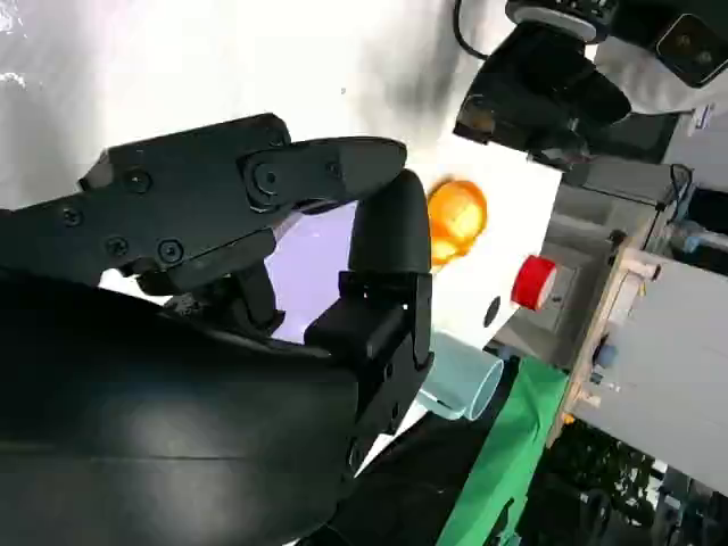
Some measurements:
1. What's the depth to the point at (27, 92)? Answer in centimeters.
I'd estimate 15.6 cm.
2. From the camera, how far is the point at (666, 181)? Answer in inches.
The camera is 76.9 in from the point at (666, 181).
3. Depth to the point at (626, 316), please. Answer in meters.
About 2.186 m.
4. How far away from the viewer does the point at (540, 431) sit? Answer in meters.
The depth is 1.115 m.
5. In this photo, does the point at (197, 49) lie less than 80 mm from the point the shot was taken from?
No
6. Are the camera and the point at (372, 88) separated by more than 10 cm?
Yes
